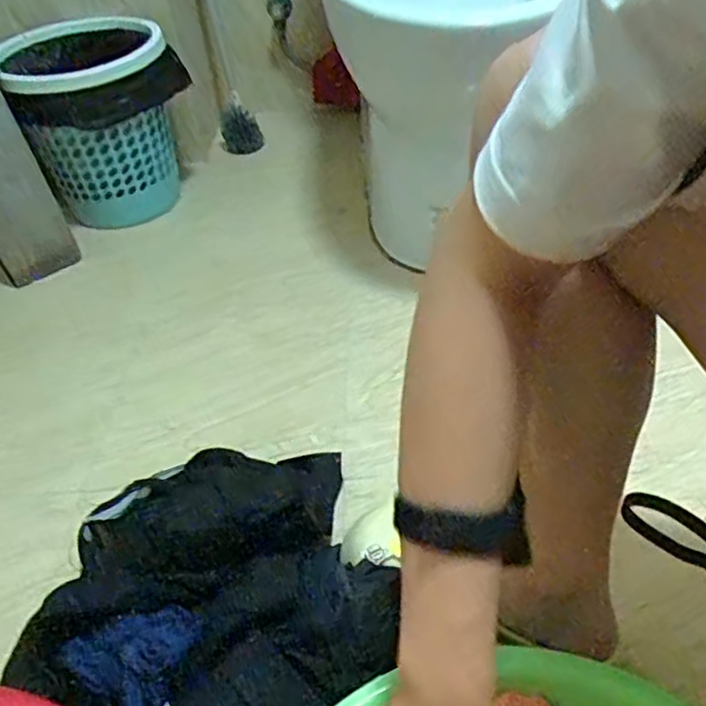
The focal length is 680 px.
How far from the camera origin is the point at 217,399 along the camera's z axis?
858 mm

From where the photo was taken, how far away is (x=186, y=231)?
111.3 centimetres

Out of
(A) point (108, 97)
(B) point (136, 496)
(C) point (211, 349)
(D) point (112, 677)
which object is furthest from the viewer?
(A) point (108, 97)

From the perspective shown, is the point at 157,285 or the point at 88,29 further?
the point at 88,29

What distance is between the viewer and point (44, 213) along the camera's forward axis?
3.567 ft

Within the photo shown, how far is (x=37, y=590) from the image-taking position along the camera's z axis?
2.224ft

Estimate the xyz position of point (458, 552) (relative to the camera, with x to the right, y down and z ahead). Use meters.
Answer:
(0.055, 0.104, 0.355)

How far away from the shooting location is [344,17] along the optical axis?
97.9cm

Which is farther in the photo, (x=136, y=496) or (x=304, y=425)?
(x=304, y=425)

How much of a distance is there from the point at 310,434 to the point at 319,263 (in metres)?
0.337

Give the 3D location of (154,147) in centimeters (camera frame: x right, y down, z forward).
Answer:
(-32.5, -33.5, 111.8)

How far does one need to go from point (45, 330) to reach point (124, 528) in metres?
0.419

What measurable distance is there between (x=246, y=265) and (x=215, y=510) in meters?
0.486

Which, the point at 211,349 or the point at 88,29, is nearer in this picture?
the point at 211,349

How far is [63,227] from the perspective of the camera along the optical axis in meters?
1.121

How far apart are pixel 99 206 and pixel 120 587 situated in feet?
2.383

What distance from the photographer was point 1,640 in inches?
25.46

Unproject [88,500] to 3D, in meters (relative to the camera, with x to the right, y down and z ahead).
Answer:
(-0.291, 0.162, 0.755)

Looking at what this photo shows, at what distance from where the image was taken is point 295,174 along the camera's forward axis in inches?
58.81

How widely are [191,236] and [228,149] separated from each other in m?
0.288

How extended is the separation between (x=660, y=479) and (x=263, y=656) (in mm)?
451

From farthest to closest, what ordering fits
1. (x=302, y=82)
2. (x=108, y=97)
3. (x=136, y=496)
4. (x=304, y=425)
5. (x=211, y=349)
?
1. (x=302, y=82)
2. (x=108, y=97)
3. (x=211, y=349)
4. (x=304, y=425)
5. (x=136, y=496)

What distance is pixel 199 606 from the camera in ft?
1.934
